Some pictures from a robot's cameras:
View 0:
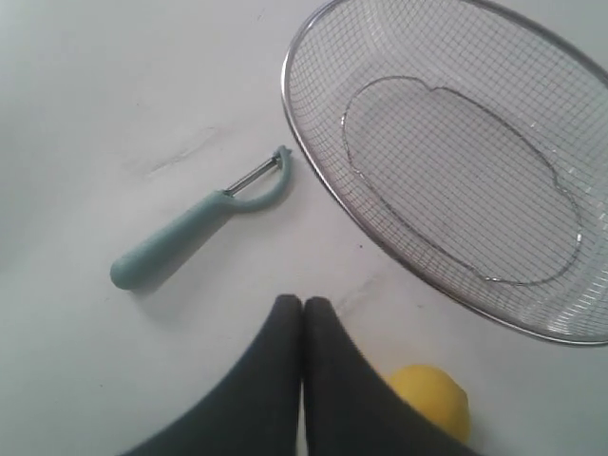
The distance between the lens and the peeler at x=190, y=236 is 35 centimetres.
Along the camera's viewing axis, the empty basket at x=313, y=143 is 34 centimetres out.
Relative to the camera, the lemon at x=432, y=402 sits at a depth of 27 centimetres.
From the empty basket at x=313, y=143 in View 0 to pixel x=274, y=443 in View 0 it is 29 centimetres.
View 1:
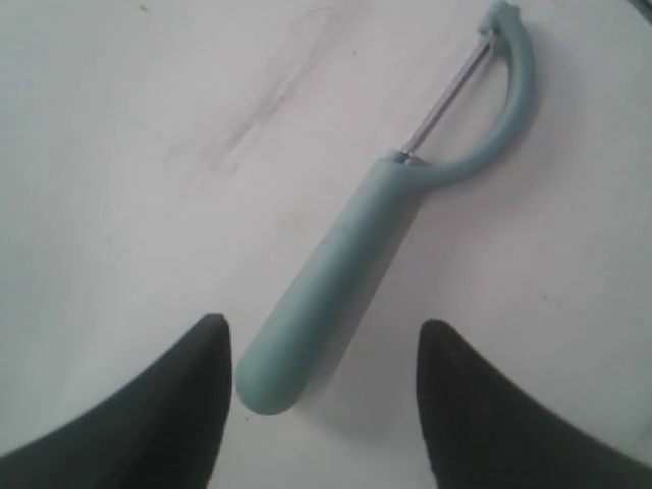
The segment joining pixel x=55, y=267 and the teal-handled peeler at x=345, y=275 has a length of 12 centimetres.
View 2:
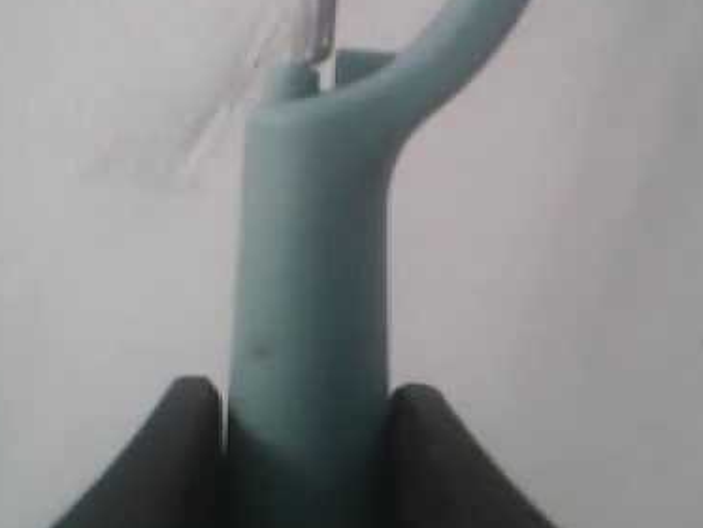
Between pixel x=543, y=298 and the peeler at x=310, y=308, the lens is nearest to the peeler at x=310, y=308.
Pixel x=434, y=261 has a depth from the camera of 22 centimetres.
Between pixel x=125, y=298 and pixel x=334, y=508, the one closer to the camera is pixel x=334, y=508.
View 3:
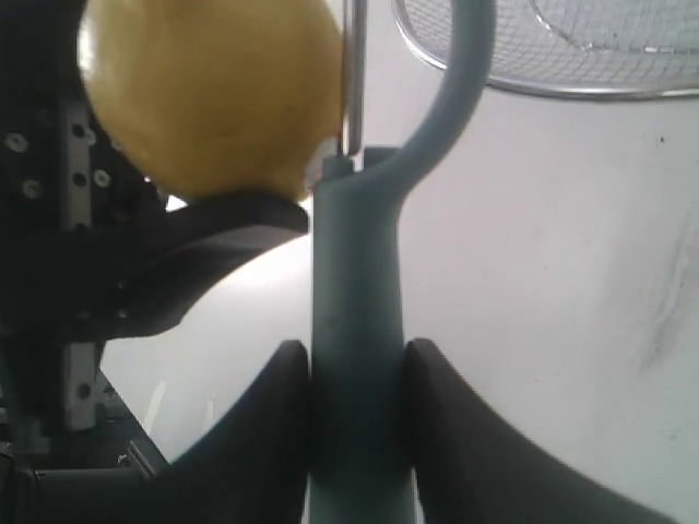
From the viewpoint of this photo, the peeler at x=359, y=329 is 10 centimetres away.
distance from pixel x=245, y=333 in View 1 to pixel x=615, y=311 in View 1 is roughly 13 centimetres
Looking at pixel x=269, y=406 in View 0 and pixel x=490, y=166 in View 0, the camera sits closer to pixel x=269, y=406 in View 0.
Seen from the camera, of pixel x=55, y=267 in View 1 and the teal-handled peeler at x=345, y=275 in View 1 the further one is pixel x=55, y=267 in View 1.
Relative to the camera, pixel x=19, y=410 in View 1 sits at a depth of 20 centimetres.
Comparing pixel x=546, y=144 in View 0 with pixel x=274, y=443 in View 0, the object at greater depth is pixel x=546, y=144 in View 0.
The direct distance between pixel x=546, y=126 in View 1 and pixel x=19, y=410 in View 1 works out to 23 centimetres.
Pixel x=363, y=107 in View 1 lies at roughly 18 centimetres from the camera.
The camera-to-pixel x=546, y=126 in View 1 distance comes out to 17 centimetres.
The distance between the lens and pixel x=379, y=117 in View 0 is 39 centimetres.
